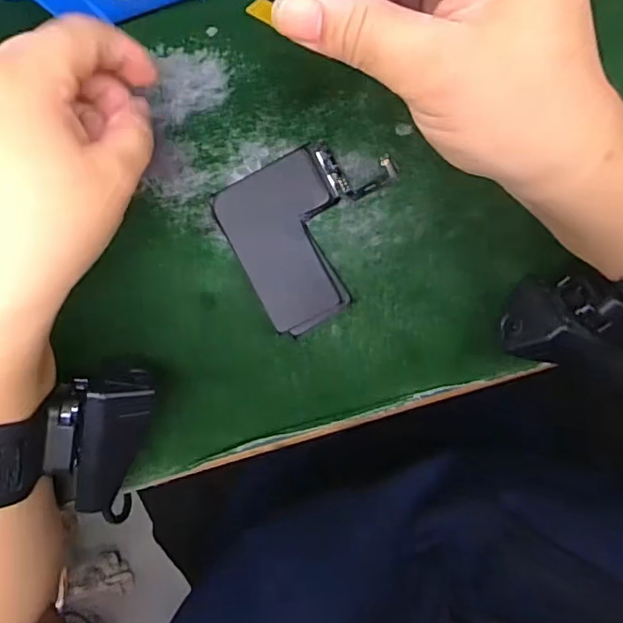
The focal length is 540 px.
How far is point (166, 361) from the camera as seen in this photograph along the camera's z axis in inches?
11.10

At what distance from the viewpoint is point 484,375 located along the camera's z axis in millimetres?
276

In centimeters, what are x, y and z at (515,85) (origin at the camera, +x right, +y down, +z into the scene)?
(5.6, -6.3, 14.9)

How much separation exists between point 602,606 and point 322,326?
0.166 m

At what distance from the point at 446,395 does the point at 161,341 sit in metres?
0.150

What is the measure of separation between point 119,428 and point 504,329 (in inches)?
6.91

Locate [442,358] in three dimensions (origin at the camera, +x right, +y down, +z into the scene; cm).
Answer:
(6.7, 2.4, 27.5)

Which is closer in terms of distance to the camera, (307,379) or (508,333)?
(508,333)

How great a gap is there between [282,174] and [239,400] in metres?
0.117

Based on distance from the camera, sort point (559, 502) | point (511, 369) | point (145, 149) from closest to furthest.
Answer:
point (145, 149) < point (559, 502) < point (511, 369)

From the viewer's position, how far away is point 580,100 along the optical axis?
6.12 inches

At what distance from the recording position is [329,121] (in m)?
0.270

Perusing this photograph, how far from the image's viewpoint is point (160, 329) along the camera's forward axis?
0.923 ft

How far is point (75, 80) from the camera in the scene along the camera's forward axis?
7.75 inches

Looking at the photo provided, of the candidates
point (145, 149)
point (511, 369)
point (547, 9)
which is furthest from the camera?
point (511, 369)

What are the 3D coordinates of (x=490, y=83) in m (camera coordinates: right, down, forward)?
(0.050, -0.064, 0.151)

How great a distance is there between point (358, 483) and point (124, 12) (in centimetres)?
25.7

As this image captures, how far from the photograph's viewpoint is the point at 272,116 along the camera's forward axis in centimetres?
27.0

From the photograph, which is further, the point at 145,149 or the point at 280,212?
the point at 280,212

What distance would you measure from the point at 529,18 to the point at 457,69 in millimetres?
21

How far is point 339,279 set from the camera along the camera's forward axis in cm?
27.0

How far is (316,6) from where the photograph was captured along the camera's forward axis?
6.37 inches
